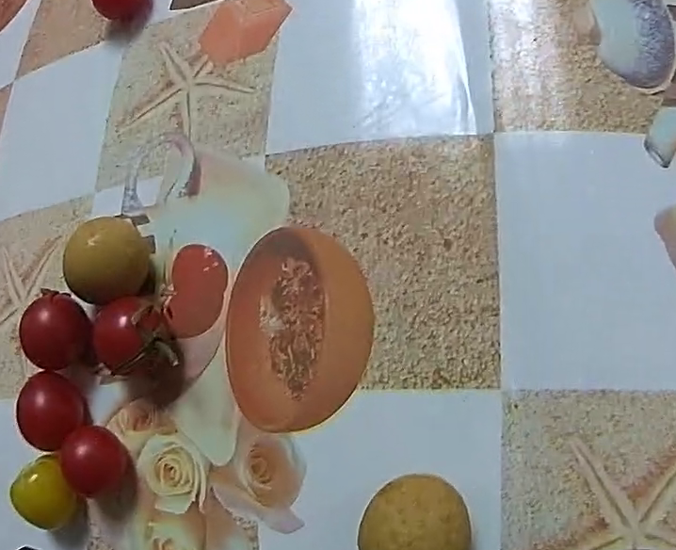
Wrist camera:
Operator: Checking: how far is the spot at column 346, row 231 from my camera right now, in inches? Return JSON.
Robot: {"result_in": 6.0}
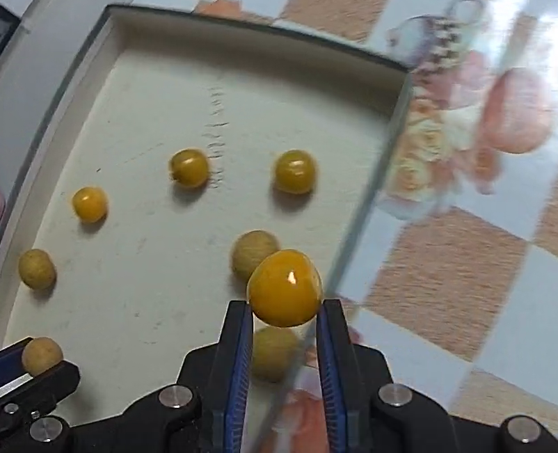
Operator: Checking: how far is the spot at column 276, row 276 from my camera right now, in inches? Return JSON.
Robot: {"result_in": 4.5}
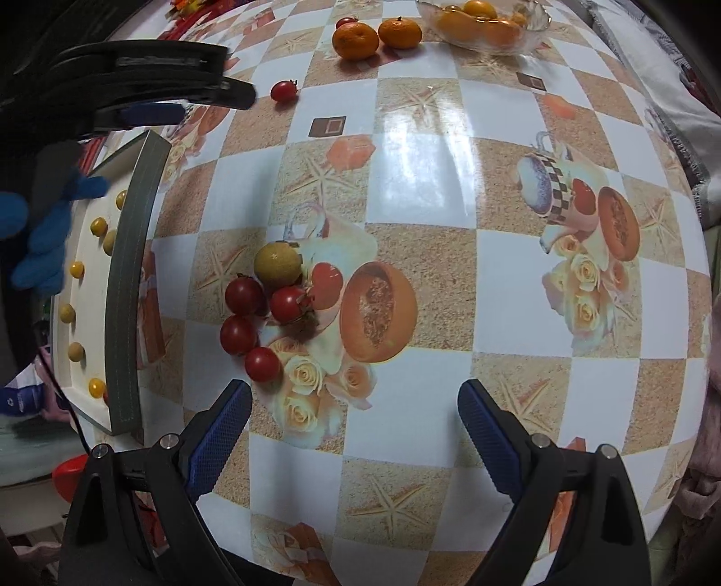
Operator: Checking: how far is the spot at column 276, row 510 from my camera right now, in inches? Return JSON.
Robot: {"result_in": 5.8}
